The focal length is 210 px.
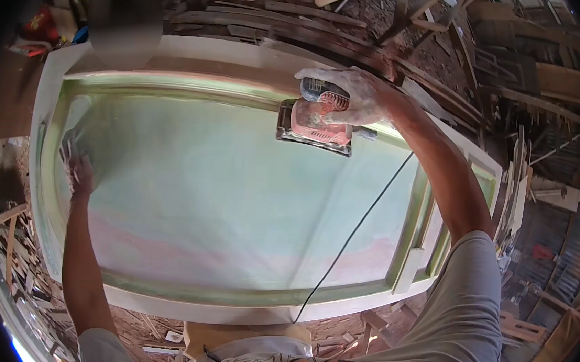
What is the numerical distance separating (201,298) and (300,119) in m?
0.49

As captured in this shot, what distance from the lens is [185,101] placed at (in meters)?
0.39

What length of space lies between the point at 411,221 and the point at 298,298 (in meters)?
0.46

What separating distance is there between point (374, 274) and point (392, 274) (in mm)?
94

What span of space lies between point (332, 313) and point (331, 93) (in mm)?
648

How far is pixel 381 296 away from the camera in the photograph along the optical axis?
0.66 m

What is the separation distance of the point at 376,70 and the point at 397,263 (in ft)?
3.92

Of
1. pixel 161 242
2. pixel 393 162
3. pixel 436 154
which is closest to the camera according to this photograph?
pixel 436 154

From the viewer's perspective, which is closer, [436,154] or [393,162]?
[436,154]

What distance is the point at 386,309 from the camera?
1963 mm

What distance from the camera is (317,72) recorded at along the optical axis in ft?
1.05

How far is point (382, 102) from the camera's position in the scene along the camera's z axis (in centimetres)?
29.9

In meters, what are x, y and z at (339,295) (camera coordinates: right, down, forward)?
(0.165, 0.390, 0.632)

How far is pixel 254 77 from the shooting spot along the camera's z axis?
1.365ft

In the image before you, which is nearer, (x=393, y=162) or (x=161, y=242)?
(x=161, y=242)

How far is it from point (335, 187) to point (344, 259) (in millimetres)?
223

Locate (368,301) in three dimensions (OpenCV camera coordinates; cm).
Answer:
(28.3, 44.0, 63.8)

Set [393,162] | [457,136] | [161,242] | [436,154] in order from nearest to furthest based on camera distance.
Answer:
[436,154]
[161,242]
[393,162]
[457,136]

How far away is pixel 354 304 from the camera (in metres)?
0.61

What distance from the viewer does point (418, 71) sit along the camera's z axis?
4.049 feet

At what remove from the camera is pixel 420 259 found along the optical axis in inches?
26.01

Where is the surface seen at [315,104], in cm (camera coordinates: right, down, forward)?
(4.8, -14.9, 39.3)
